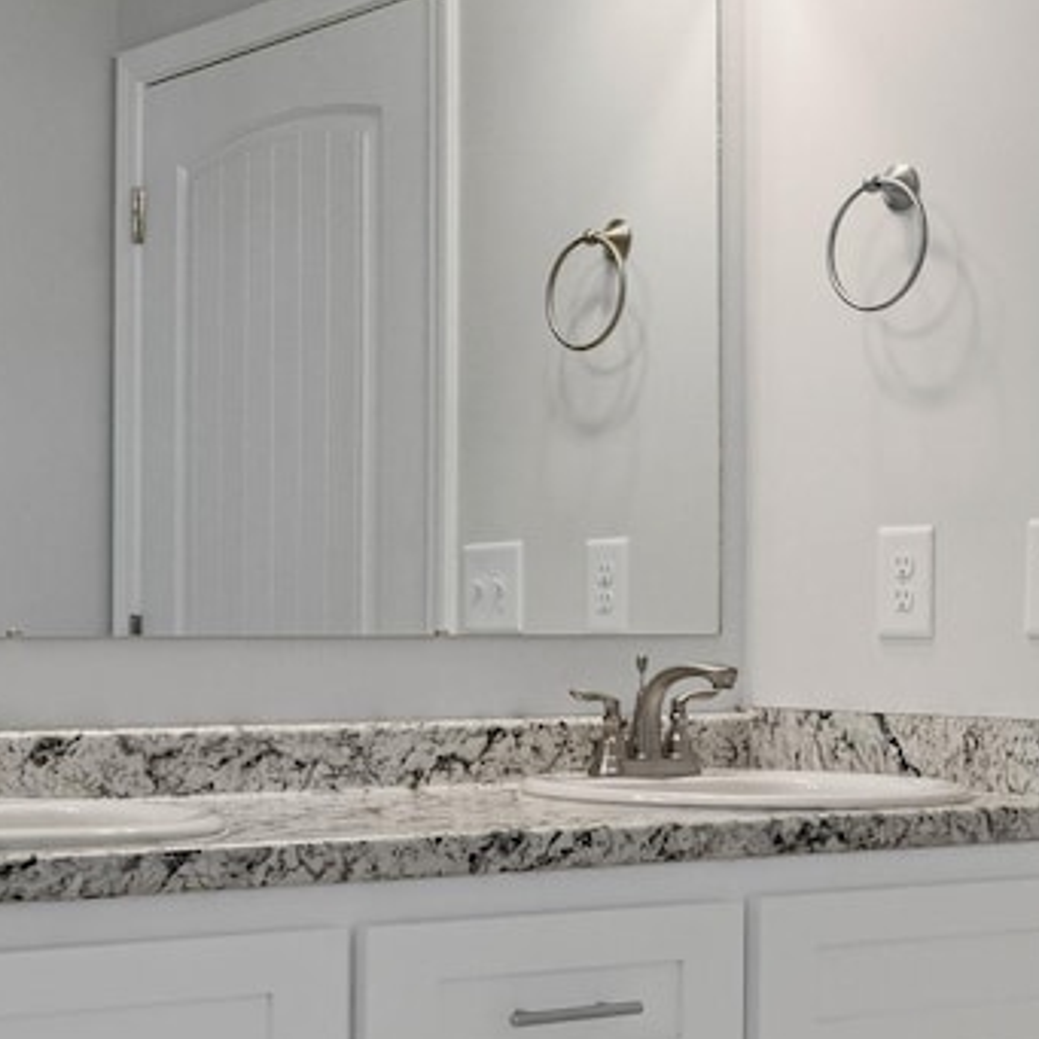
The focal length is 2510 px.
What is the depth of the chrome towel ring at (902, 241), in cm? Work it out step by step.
Opposite edges: (876, 171), (876, 318)
Physical size ≈ 16.9 cm
Size in pixels = 318 - 171 = 147 px
Depth = focal length · physical size / size in pixels = 2510 · 16.9 / 147 = 288.6 cm
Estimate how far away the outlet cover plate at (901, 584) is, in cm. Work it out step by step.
Opposite edges: (905, 527), (904, 642)
Physical size ≈ 13.2 cm
Size in pixels = √((905 - 904)² + (642 - 527)²) = 115 px
Depth = focal length · physical size / size in pixels = 2510 · 13.2 / 115 = 288.1 cm
